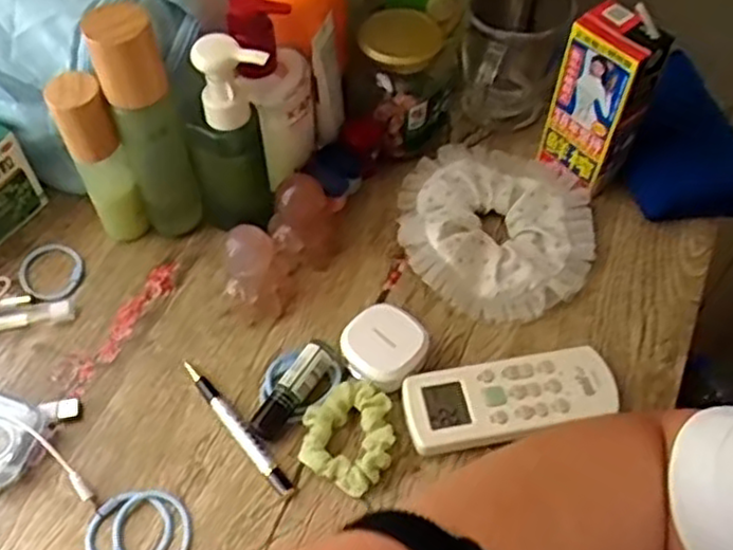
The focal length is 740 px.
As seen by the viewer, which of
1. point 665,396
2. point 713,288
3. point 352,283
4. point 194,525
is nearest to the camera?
point 194,525

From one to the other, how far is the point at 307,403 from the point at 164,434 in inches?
3.64

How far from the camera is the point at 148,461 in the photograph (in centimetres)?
45.2

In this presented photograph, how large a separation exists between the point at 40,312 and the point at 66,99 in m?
0.152

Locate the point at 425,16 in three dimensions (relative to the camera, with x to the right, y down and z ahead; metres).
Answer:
(0.044, -0.192, 0.553)

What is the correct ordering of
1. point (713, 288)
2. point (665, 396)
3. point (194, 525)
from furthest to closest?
point (713, 288)
point (665, 396)
point (194, 525)

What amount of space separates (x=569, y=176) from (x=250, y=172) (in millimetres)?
242

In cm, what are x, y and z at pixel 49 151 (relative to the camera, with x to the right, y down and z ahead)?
(-23.1, -9.0, 53.7)

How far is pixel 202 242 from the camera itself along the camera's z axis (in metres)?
0.549

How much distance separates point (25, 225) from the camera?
1.841ft

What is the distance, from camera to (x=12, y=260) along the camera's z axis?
21.29 inches

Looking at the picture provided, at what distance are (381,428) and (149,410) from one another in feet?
0.493

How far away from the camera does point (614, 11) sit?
1.618ft

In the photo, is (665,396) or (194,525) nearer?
(194,525)

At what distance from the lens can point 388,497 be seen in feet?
1.457

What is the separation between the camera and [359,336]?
476 mm

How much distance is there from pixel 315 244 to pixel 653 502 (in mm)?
286

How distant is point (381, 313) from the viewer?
19.00 inches

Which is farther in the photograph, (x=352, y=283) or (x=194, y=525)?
(x=352, y=283)

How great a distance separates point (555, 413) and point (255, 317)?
0.681ft

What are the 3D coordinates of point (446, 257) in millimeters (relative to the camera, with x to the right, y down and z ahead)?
(54, -12, 507)

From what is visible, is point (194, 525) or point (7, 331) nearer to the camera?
point (194, 525)

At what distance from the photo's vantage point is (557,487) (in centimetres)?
32.5
